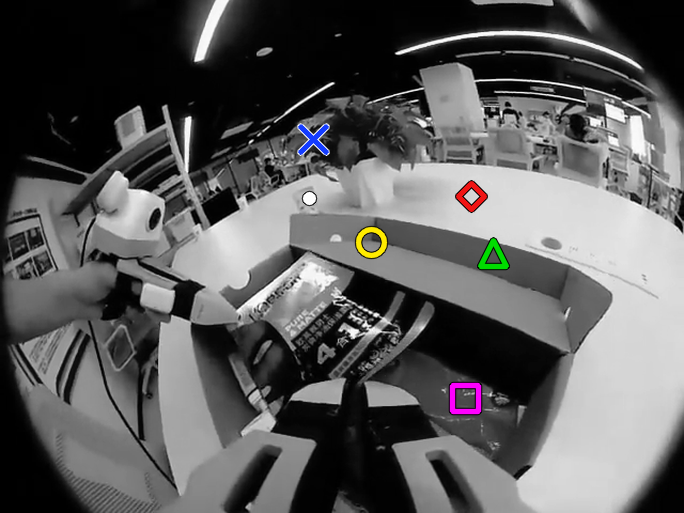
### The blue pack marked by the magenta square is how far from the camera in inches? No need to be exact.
4

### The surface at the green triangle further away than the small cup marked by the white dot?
nope

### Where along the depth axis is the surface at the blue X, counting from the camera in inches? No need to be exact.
19

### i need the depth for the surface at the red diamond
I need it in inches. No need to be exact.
19

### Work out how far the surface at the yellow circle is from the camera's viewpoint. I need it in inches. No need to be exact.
14

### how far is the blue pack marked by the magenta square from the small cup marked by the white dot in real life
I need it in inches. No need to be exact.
25

